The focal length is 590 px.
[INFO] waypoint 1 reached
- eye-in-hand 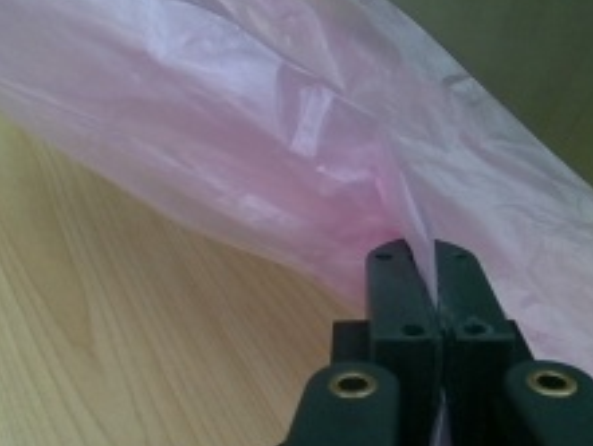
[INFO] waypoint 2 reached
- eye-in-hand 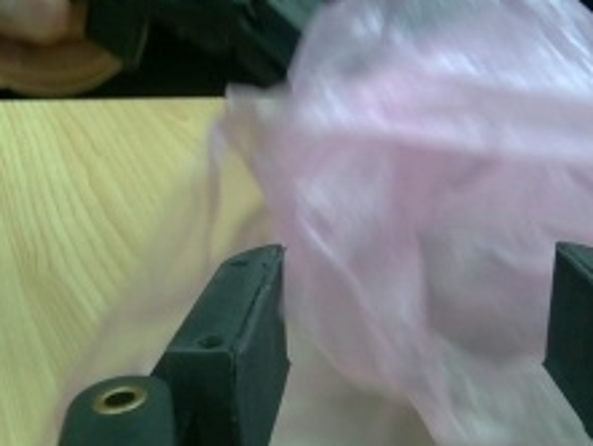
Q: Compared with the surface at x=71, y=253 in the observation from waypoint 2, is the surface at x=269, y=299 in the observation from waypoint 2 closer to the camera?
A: Yes.
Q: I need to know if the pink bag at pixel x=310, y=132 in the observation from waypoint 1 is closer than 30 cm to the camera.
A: Yes.
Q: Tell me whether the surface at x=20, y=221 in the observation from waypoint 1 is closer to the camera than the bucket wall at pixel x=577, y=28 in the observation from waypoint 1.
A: No.
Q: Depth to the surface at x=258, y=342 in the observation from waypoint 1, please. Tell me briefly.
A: About 18.8 cm from the camera.
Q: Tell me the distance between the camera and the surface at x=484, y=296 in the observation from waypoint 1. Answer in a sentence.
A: The camera is 8.5 cm from the surface at x=484, y=296 in the observation from waypoint 1.
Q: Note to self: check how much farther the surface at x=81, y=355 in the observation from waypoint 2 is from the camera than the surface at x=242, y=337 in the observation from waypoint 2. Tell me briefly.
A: Around 27.0 cm deeper.
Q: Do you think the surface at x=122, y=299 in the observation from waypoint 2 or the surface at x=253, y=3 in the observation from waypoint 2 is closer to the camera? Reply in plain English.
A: The surface at x=253, y=3 in the observation from waypoint 2, it seems.
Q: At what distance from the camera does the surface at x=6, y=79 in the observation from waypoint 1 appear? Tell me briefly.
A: About 13.3 cm.
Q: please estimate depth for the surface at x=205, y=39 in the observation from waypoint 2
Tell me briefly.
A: Roughly 16.7 cm from the viewpoint.
